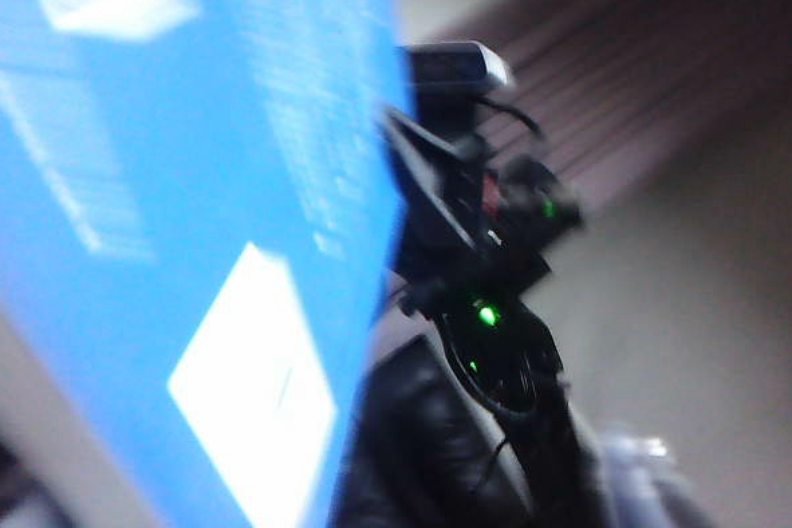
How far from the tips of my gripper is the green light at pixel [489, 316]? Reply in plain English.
It measures 307 millimeters.

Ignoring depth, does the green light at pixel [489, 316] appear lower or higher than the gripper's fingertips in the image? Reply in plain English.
The green light at pixel [489, 316] is higher in the image.

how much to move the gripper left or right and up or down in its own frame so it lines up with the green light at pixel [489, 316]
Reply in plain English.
Go 56 millimeters to the right and 174 millimeters down.

